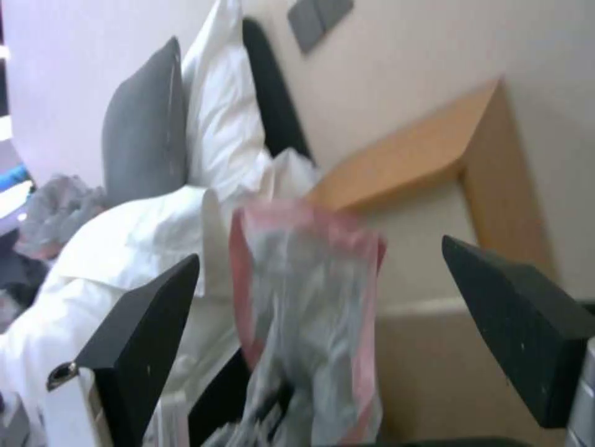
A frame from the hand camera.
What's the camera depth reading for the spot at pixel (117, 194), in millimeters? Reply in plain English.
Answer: It's 738 mm away.
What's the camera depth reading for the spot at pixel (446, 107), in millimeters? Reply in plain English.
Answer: It's 612 mm away.
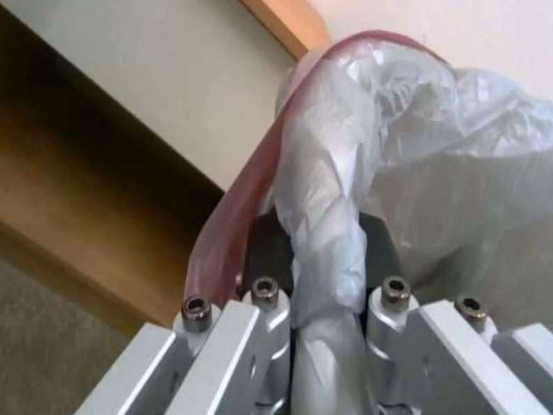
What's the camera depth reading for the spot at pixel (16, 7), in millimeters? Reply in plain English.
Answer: It's 340 mm away.
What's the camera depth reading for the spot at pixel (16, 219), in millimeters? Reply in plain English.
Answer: It's 481 mm away.
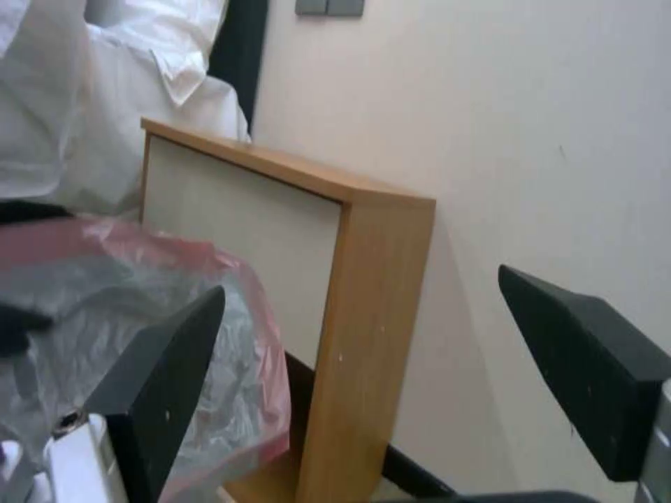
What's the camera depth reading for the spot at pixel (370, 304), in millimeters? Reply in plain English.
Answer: It's 460 mm away.
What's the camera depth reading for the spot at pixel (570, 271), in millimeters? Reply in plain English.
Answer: It's 542 mm away.
